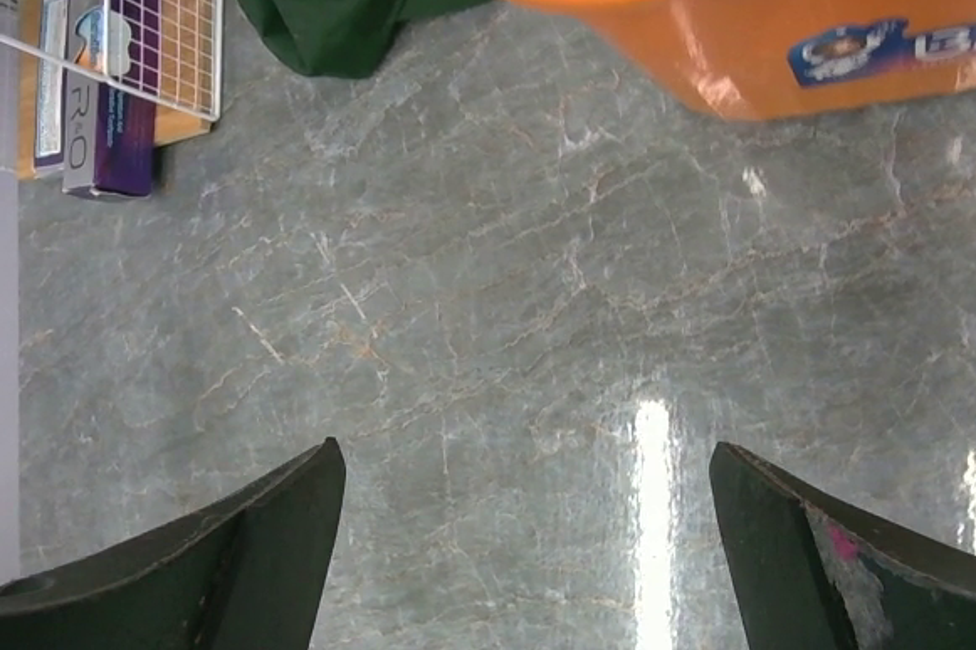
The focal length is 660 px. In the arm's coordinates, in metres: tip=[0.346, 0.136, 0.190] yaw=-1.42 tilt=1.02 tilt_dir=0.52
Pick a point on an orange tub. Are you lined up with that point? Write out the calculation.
Orange tub: at (748, 41)
Spot straight below the gripper: (725, 430)
Offset right in the image ≈ 0.038 m
Offset up in the image ≈ 0.119 m
Image right, in the arm's axes = (cos(yaw), sin(yaw)) = (cos(-1.42), sin(-1.42)) = (0.150, -0.989)
Image up, in the arm's axes = (-sin(yaw), cos(yaw)) = (0.989, 0.150)
Move = offset right × image right + offset up × image up = 0.038 × (0.150, -0.989) + 0.119 × (0.989, 0.150) = (0.123, -0.020) m
Target = tip + move = (0.346, 0.136) + (0.123, -0.020) = (0.469, 0.116) m
Distance to move = √(0.123² + (-0.020)²) = 0.125 m
Lined up (within 0.02 m)? 0.125 ≥ 0.02, so no
